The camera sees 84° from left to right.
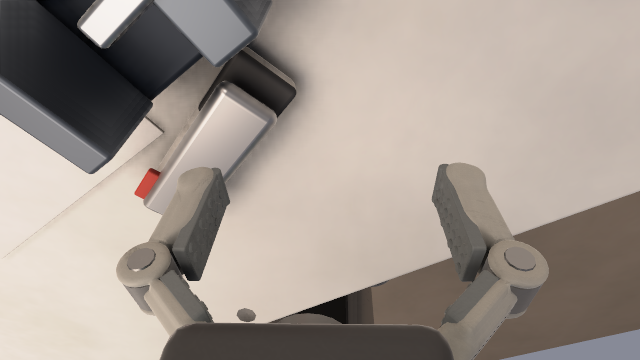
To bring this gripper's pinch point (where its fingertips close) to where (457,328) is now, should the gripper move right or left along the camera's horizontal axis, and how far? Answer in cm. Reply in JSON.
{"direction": "right", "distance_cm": 2.6}

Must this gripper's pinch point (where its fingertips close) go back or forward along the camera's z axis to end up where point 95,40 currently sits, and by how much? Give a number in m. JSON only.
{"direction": "forward", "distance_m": 0.030}

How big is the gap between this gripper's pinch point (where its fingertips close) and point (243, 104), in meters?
0.14

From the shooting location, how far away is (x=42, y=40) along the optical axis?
0.18m

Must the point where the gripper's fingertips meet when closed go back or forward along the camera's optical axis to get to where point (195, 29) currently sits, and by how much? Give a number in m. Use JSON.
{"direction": "forward", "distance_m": 0.030}

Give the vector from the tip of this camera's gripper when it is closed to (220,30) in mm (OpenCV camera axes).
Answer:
(-45, -64, 30)

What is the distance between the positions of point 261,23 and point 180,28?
3.4cm

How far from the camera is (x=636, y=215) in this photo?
1.36 metres

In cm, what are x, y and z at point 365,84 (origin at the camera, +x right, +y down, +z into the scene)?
(3.5, -7.3, 27.1)

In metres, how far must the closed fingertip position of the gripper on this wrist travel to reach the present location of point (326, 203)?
0.24

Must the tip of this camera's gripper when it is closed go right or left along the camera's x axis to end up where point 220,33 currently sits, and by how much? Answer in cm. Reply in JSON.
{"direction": "left", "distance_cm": 4.5}

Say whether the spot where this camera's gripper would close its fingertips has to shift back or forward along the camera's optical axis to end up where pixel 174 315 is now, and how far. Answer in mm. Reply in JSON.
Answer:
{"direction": "back", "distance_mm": 42}

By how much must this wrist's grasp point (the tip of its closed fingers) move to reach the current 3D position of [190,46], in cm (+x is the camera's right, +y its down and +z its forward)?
(-7.8, -7.8, 8.5)

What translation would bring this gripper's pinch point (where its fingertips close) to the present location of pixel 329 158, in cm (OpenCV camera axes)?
(0.6, -2.0, 19.9)

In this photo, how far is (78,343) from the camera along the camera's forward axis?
0.59m

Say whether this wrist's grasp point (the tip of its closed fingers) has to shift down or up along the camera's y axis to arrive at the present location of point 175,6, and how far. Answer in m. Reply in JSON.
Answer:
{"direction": "up", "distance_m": 0.071}

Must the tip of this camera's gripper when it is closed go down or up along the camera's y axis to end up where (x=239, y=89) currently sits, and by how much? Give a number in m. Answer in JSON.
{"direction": "up", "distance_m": 0.061}

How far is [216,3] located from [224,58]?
0.075 ft

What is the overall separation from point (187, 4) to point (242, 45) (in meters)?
0.03

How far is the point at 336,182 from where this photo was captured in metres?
0.34
